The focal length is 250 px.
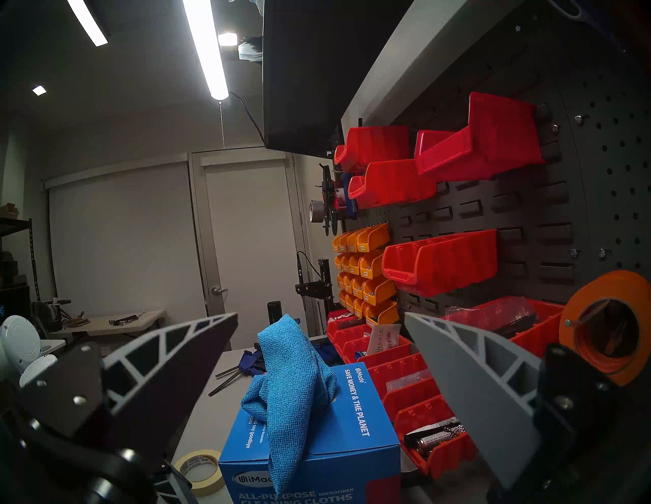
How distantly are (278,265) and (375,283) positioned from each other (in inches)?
78.61

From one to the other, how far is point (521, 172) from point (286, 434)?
1.385ft

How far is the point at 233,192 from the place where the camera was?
2539 millimetres

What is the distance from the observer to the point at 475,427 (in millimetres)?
62

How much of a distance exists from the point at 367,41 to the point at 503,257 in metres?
0.57

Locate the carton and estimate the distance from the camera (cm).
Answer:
[317,468], 20.7 cm

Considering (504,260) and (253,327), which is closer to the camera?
(504,260)

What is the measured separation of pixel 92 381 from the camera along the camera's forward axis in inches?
1.71

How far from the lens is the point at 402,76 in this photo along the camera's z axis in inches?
27.57

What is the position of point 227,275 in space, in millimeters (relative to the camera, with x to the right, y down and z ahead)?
(-967, 268, 2520)

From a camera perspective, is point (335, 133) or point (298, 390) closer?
point (298, 390)

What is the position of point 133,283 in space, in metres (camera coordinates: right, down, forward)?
(-1.920, 0.350, 2.329)

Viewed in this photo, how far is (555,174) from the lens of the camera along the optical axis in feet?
0.83

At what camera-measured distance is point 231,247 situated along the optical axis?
2.53 m

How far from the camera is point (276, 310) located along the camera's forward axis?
107.7cm

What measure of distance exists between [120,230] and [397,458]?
302.1 centimetres

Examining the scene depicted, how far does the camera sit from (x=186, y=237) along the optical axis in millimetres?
2448

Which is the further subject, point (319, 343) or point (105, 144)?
point (105, 144)
